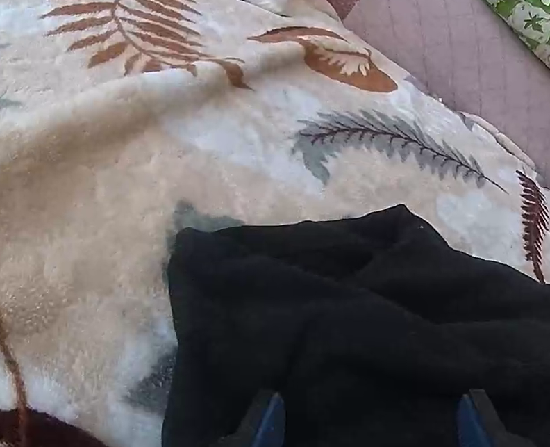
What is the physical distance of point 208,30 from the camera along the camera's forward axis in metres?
0.281

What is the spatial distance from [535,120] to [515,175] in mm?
119

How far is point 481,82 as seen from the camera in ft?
1.578

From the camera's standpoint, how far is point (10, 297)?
113mm

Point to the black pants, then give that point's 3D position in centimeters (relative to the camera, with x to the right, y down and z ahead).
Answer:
(395, 349), at (4.0, 4.2, 13.5)

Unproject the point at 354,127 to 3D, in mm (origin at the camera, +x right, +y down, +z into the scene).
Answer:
(55, -70, 301)

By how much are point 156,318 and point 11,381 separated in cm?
5.5

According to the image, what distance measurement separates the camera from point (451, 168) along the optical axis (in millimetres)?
351

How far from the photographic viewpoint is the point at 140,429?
113 millimetres

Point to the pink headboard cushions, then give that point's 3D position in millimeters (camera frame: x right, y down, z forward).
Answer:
[485, 50], at (246, -226, 457)

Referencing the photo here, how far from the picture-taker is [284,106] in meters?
0.270

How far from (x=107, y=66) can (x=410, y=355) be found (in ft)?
0.654

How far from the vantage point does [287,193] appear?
218 mm

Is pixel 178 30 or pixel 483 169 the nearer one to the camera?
pixel 178 30

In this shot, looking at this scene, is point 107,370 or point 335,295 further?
point 335,295

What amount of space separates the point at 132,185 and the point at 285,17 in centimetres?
27.5

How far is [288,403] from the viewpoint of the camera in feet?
0.416

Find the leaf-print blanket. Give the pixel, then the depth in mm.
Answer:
(27, 154), 137 mm

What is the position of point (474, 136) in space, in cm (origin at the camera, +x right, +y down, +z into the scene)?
(22.8, -10.9, 45.7)

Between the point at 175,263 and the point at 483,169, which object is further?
the point at 483,169
